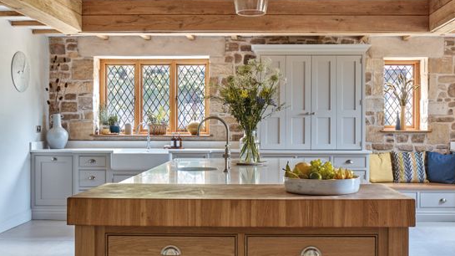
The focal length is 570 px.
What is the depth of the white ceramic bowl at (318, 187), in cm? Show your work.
Opposite edges: (284, 186), (360, 186)
Physical size ≈ 33.2 cm
Size in the image = 360 − 284 = 76 px
Depth = focal length × physical size / size in the image = 570 × 33.2 / 76 = 249.0 cm
